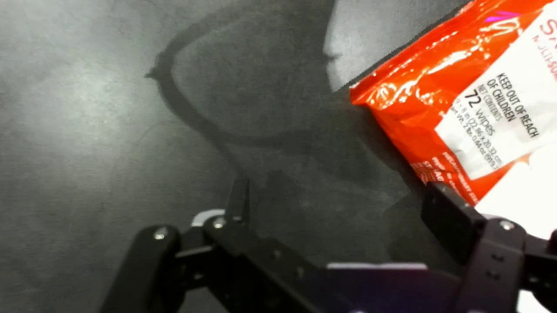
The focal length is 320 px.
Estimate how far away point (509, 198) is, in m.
0.165
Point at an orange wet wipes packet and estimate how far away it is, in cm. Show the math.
Pixel: (459, 97)
Edges: (436, 26), (528, 154)
Apparent span = √((528 − 436)² + (154 − 26)²) = 158 px
True span ≈ 8.3 cm
Depth = focal length × true span / apparent span = 320 × 8.3 / 158 = 16.8 cm
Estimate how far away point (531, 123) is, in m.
0.164
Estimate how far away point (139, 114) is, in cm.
19.3
